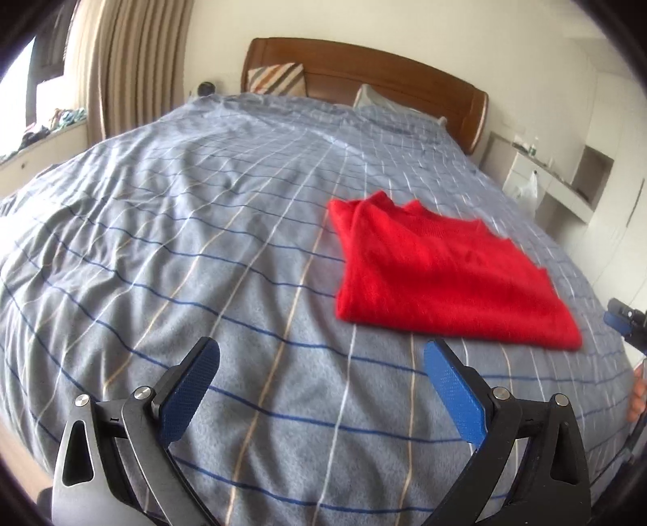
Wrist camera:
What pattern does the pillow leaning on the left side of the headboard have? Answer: It has stripes in light and darker brownish tones.
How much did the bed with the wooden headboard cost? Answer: Can't tell from the photo.
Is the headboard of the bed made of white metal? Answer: No, it's brown and looks wooden.
Tell me if the spot at (504, 155) is farther away than the red sweater at (441, 271). Reply YES or NO. Answer: YES
